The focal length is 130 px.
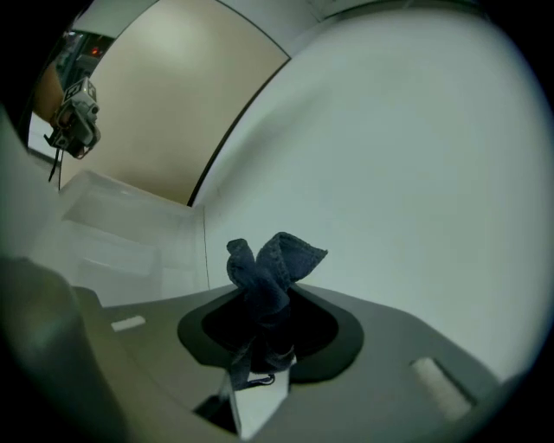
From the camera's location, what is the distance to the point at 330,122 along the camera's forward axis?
206mm

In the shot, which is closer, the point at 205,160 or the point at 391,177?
the point at 391,177

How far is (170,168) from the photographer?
582 mm

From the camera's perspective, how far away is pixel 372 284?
0.108 meters

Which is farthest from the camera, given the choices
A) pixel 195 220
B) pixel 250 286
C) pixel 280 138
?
pixel 195 220

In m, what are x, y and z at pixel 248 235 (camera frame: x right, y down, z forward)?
(-0.060, 0.034, 0.269)

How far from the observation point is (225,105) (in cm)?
54.9

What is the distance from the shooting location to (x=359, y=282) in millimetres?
118

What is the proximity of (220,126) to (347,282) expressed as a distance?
2.770 ft

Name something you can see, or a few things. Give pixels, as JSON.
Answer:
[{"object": "bunched dark blue cloth", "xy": [270, 275]}]

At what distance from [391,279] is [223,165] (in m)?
0.609

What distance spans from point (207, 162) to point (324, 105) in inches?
26.40

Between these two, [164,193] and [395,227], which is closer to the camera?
[395,227]

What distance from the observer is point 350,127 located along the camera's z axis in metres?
0.175

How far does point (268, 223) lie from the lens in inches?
9.44

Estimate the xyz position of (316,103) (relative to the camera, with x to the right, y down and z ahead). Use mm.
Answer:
(95, -278, 246)

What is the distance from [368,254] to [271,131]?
0.392m

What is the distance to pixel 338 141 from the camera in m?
0.184
